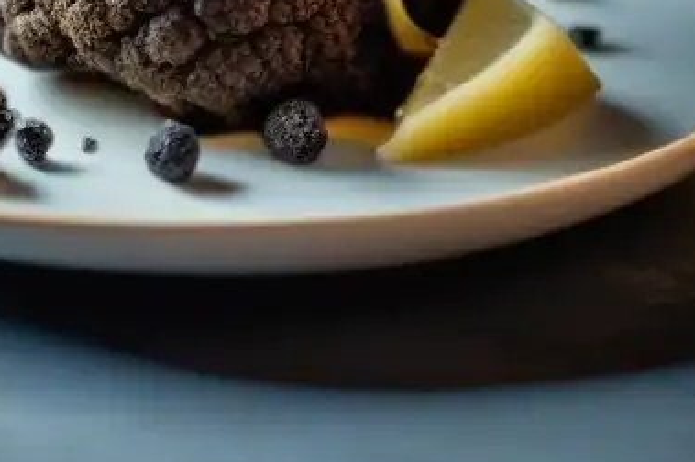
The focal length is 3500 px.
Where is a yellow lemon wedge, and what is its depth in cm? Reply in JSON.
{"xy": [490, 79], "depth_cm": 47.7}
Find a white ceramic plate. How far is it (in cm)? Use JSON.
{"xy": [241, 198], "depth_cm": 46.2}
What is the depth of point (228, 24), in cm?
48.5
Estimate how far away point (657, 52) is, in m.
0.51
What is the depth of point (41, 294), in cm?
44.5
